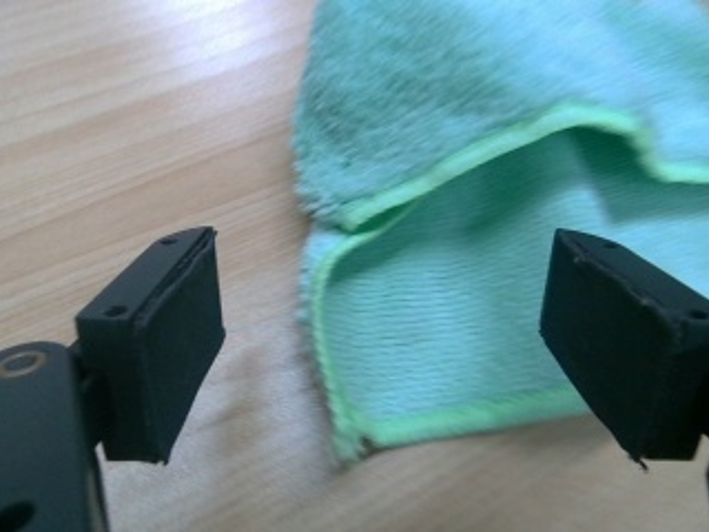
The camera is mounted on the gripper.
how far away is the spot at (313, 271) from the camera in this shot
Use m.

Roughly 0.121 metres.

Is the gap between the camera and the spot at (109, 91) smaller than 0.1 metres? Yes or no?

No.

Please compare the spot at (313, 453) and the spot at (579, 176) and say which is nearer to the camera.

The spot at (313, 453).

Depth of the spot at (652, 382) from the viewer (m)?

Roughly 0.073 metres.

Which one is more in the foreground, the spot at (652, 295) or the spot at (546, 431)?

The spot at (652, 295).

